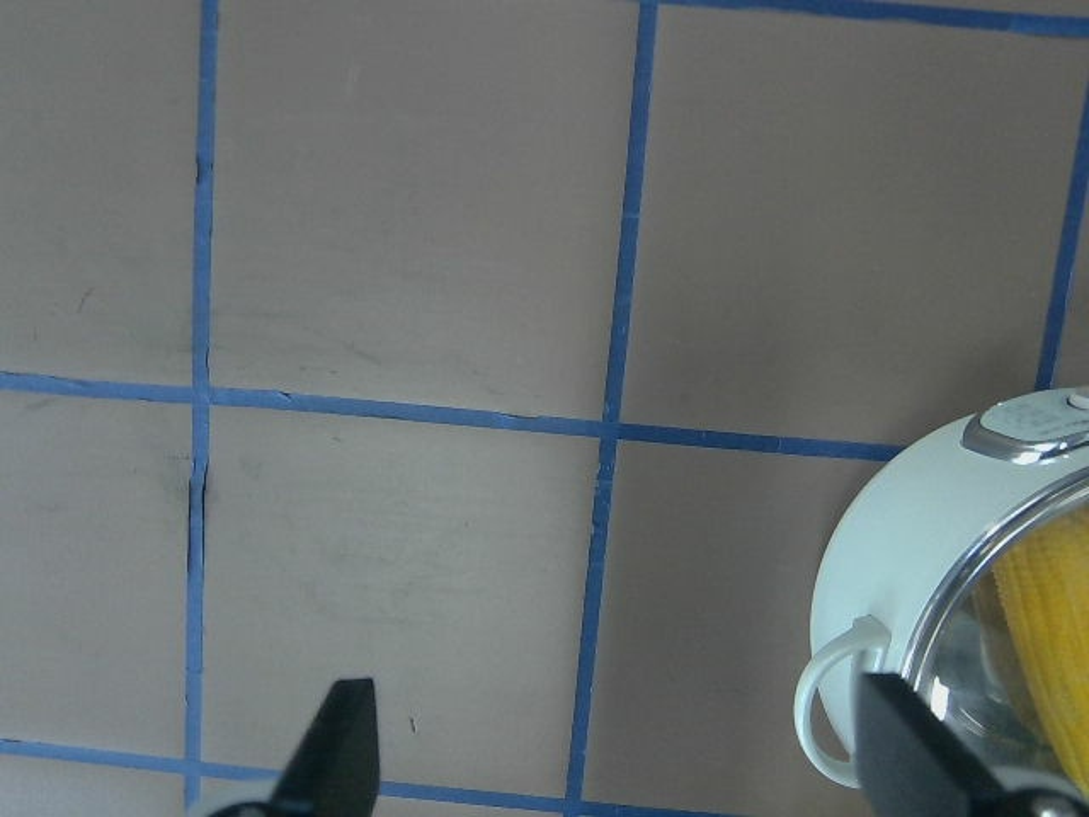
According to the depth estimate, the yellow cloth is 36.8 centimetres from the camera.
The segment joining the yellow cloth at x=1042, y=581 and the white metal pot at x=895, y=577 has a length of 7.1 centimetres.
